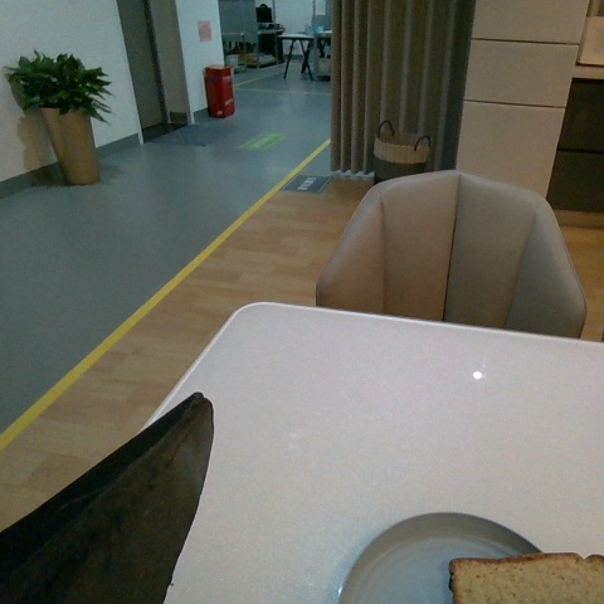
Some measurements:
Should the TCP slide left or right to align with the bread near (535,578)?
Right, as far as I can tell.
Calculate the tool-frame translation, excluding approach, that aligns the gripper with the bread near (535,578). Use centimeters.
It's 12.8cm right and 33.0cm down in the gripper's frame.
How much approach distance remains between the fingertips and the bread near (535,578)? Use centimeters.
16.8cm ahead.
